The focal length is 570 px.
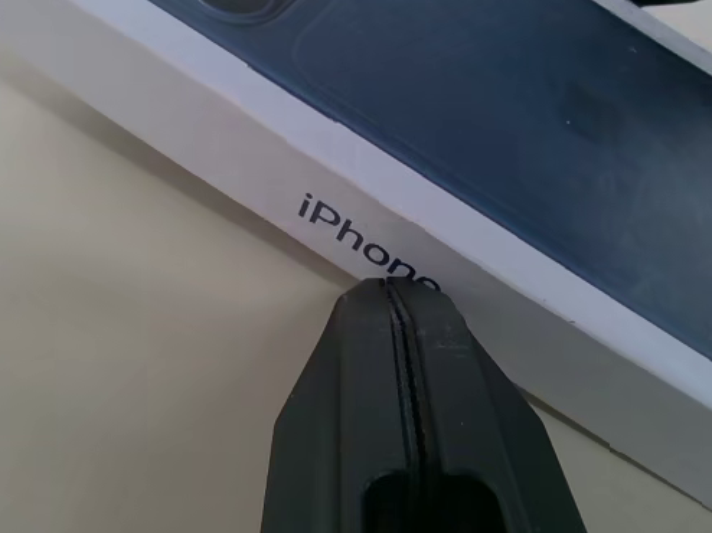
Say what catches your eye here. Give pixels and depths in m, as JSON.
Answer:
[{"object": "white blue-topped cardboard lid", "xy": [348, 175], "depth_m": 0.082}]

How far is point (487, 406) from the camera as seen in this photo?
65 millimetres

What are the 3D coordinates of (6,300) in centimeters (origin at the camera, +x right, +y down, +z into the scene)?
(-5.7, 0.6, 9.0)

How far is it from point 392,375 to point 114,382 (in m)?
0.047

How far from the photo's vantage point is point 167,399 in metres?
0.089

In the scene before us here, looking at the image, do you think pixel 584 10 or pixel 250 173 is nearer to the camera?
pixel 250 173

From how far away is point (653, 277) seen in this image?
9.2 cm

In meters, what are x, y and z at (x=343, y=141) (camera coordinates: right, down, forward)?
(-0.002, -0.019, 0.085)

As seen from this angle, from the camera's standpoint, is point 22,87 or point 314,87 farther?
point 22,87

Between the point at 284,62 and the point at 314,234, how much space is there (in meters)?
0.028

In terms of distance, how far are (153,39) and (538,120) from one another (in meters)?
0.066

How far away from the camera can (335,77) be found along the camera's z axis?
0.298 feet

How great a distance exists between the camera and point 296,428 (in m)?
0.066

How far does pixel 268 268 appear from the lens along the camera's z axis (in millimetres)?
107

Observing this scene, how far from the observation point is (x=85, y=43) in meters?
0.086

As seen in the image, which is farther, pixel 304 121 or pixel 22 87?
pixel 22 87

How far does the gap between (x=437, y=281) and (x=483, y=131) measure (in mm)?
27

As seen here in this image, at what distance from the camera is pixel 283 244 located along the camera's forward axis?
11.1 centimetres
